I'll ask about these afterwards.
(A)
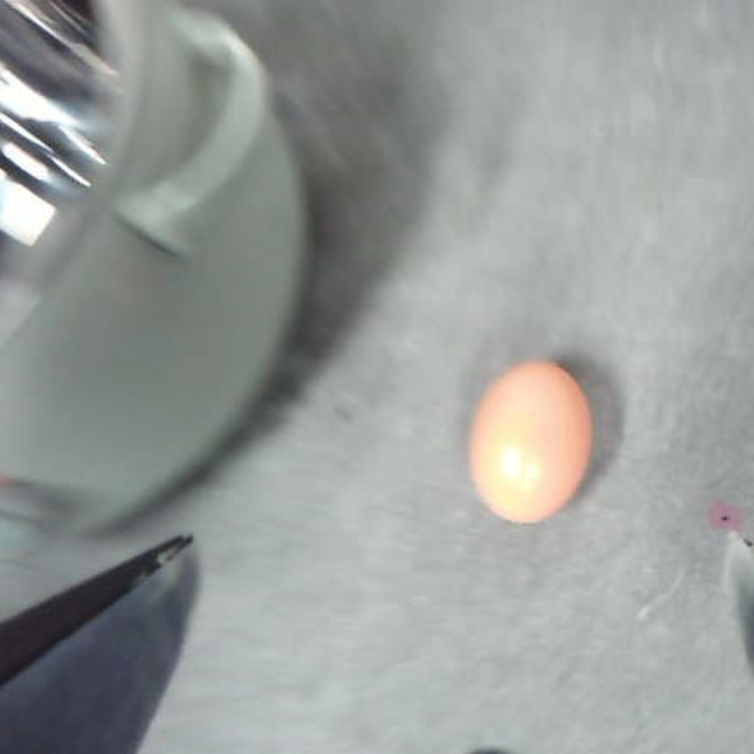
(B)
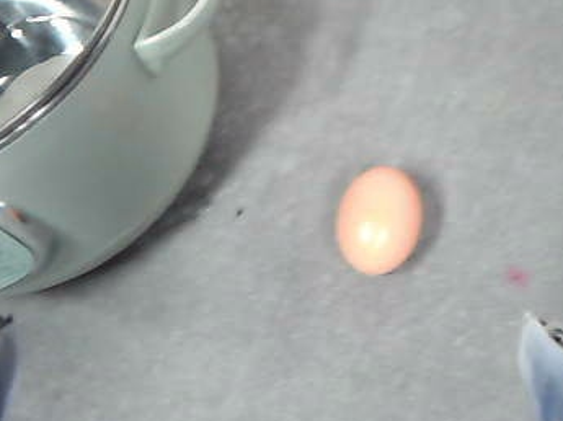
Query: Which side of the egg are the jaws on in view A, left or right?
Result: Left
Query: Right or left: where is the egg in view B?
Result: Right
